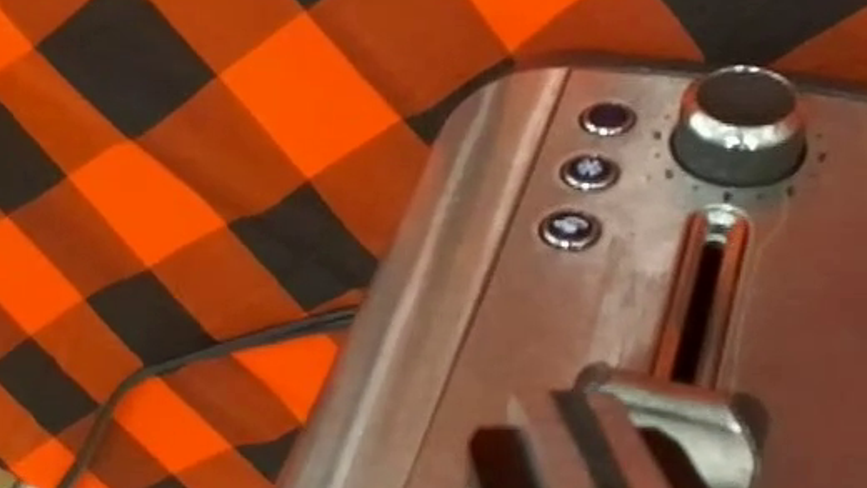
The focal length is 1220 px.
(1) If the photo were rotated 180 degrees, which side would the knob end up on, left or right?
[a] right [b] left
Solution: b
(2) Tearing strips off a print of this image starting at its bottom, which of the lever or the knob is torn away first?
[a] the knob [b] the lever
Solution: b
